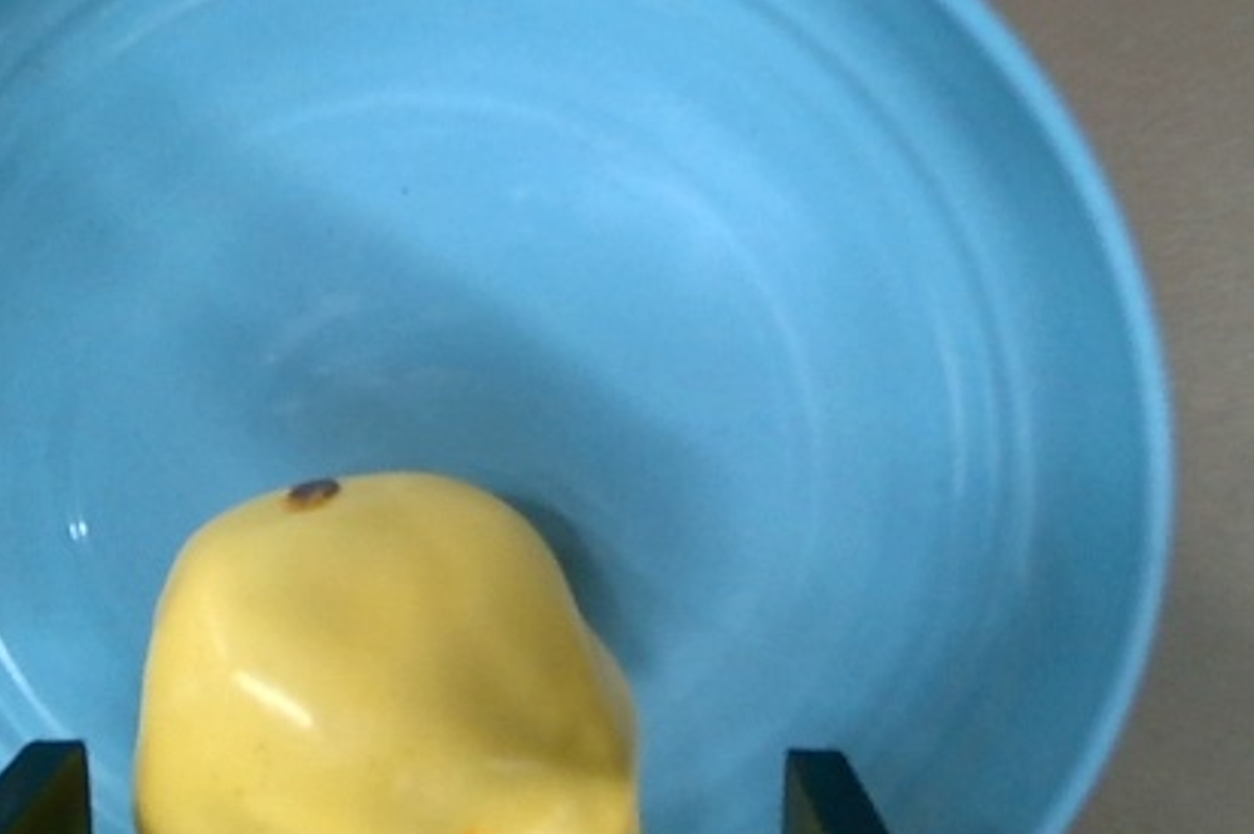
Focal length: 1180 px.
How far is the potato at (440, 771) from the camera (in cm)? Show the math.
True size ≈ 6.1 cm
Opposite edges: (138, 771), (637, 771)
Apparent size = 637 - 138 = 499 px
Depth = focal length * true size / apparent size = 1180 * 6.1 / 499 = 14.4 cm
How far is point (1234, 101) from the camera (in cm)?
16.3
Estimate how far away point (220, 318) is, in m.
0.176
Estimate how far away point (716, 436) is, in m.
0.175
